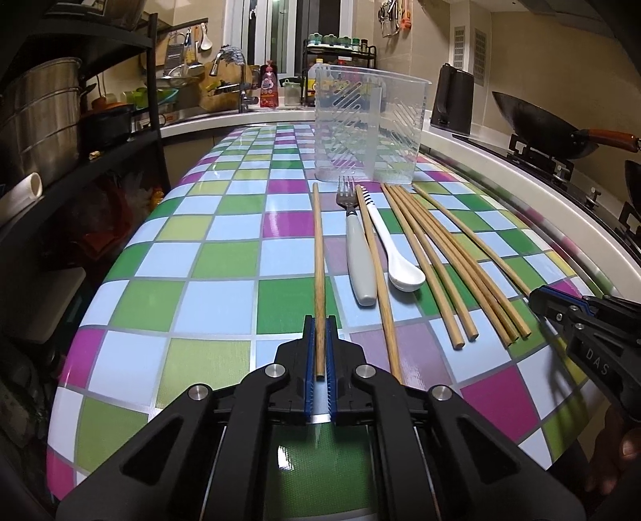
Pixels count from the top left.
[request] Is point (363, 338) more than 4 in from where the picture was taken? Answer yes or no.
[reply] Yes.
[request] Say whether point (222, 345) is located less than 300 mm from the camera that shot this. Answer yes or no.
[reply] Yes.
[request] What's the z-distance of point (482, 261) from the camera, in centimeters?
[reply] 18.7 cm.
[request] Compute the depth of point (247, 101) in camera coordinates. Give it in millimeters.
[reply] 1036 mm.
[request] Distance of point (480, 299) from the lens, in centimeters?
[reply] 14.5 cm.
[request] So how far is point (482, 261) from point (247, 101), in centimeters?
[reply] 128.6 cm.
